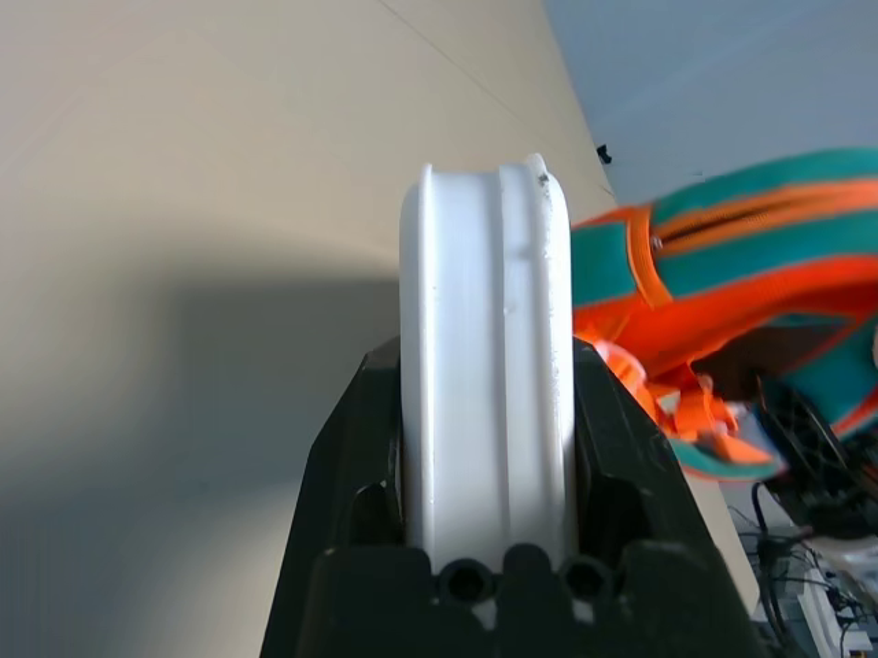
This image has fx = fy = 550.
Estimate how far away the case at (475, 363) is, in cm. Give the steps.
Real size ≈ 2.7 cm
Opposite edges: (402, 365), (570, 361)
Size in the image = sqrt((570 - 402)^2 + (365 - 361)^2) = 168 px
Depth = focal length * real size / size in the image = 550 * 2.7 / 168 = 8.8 cm
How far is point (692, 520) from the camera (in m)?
0.069
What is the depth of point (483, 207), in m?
0.093
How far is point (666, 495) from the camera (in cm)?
7.3
